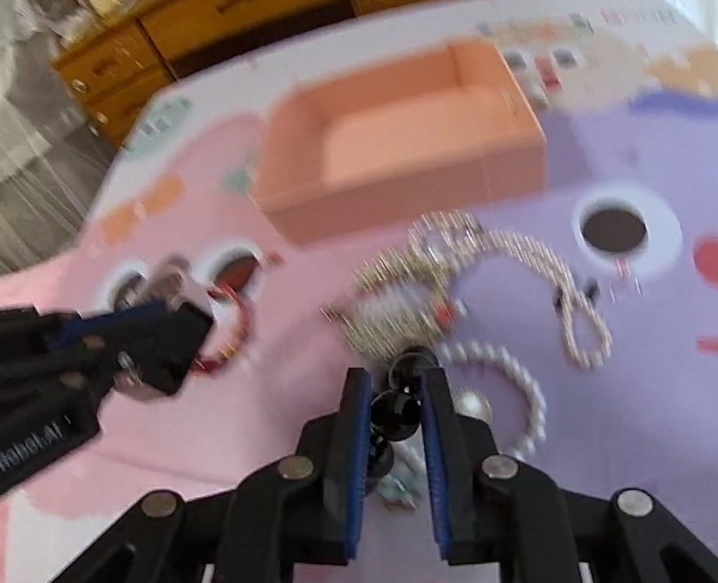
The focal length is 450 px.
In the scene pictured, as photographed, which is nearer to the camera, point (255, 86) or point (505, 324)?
point (505, 324)

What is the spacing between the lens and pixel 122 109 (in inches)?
41.56

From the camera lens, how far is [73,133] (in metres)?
1.107

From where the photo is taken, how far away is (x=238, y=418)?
244mm

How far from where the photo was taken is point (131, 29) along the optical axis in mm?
846

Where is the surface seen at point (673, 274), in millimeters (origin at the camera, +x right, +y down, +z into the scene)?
(168, -7, 196)

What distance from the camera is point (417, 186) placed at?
24.6cm

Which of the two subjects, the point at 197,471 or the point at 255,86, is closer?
the point at 197,471

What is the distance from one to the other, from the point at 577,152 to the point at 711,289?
127 mm

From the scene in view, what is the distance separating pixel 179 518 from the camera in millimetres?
63

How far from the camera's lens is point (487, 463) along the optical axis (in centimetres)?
7.6

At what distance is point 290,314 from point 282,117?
0.158 meters

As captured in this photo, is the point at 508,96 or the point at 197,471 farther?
the point at 508,96

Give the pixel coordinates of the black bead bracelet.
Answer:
(400, 404)

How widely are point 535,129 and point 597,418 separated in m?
0.157

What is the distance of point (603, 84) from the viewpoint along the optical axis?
0.928 feet

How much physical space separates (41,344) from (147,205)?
289 millimetres

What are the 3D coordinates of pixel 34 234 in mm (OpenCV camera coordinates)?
(-1236, -192, 1353)
